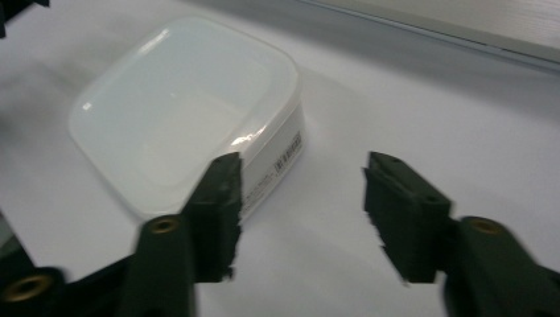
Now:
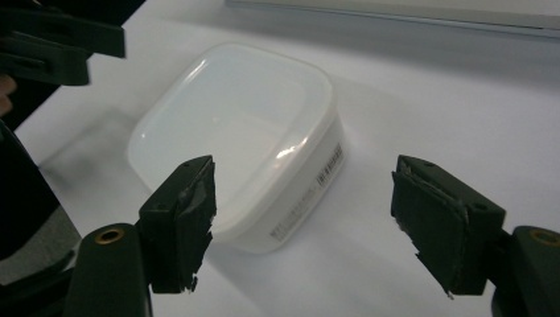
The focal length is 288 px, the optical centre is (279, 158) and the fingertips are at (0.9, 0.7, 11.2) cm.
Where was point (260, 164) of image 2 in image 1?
[217, 148]
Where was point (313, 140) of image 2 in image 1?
[273, 127]
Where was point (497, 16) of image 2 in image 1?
[451, 28]
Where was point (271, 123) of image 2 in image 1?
[231, 106]
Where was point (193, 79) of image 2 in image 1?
[152, 50]
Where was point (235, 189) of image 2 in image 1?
[188, 171]
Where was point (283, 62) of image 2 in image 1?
[249, 44]
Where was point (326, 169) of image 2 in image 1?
[285, 157]
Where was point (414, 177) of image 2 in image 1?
[379, 172]
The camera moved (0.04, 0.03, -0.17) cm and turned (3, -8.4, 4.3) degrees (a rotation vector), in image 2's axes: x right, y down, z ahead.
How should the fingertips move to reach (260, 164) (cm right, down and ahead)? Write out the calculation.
In image 1: (217, 148)
Lens distortion: small
Corrected for the turn = (217, 148) rotated by (-3, 8.4, -4.3) degrees = (260, 166)
Disparity in y = 166 − 164 = 2 px, too small to triangulate
Estimated depth ≈ 14.3 cm
Right of the camera = (x − centre x) × depth / focal length = (260 − 279) × 14.3 / 288 = -0.9 cm
Down from the camera = (y − centre y) × depth / focal length = (164 − 158) × 14.3 / 288 = 0.3 cm
From the fingertips = (right, down, depth) − fingertips = (-0.9, 0.3, 14.3) − (0.9, 0.7, 11.2) = (-1.8, -0.4, 3.1) cm
If I closed now, would that point be between the fingertips? no
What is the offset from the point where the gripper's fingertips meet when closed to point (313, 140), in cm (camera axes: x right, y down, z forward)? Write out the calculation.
In image 1: (273, 127)
Lens distortion: small
Corrected for the turn = (273, 127) rotated by (-3, 8.4, -4.3) degrees = (314, 141)
Disparity in x = 314 − 313 = 1 px, too small to triangulate
Estimated depth ≈ 14.3 cm
Right of the camera = (x − centre x) × depth / focal length = (313 − 279) × 14.3 / 288 = 1.7 cm
Down from the camera = (y − centre y) × depth / focal length = (140 − 158) × 14.3 / 288 = -0.9 cm
From the fingertips = (right, down, depth) − fingertips = (1.7, -0.9, 14.3) − (0.9, 0.7, 11.2) = (0.8, -1.6, 3.1) cm
If I closed now, would that point be between the fingertips? no
